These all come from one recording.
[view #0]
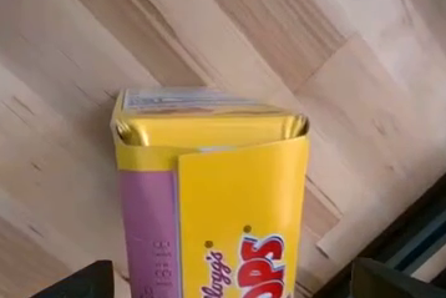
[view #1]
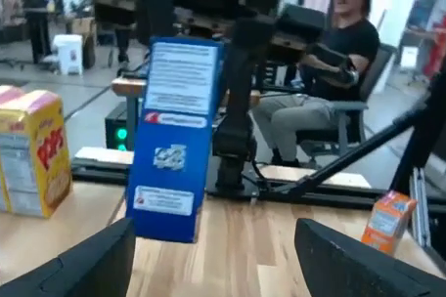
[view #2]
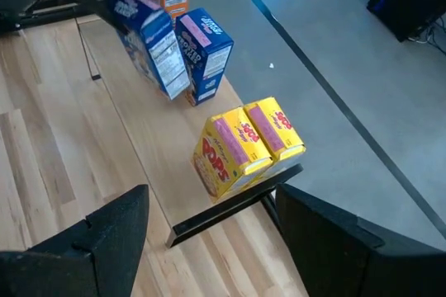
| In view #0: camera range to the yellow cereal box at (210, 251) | 84 millimeters |
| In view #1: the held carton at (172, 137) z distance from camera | 180 millimeters |
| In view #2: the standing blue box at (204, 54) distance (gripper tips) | 264 millimeters |
